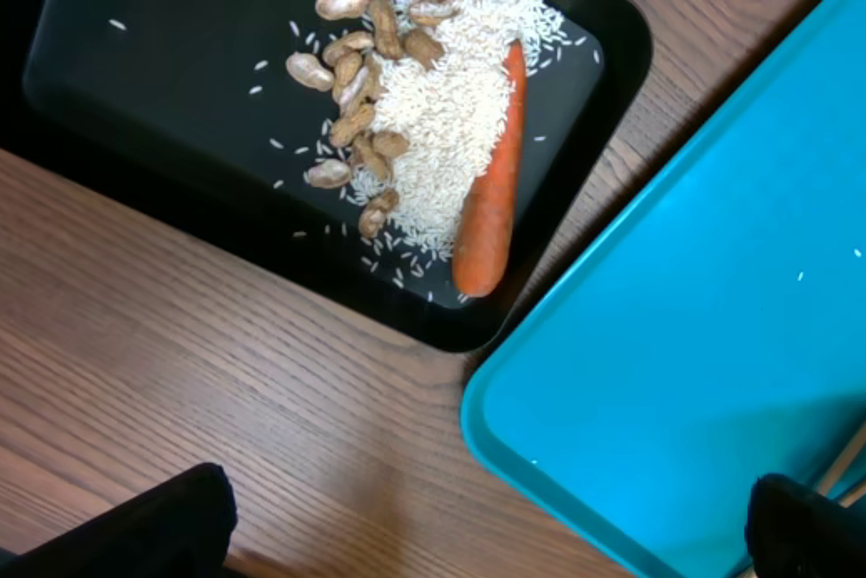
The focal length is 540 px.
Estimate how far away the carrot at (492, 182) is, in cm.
26.6
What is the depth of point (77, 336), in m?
0.30
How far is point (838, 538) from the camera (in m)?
0.07
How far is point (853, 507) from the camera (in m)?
0.39
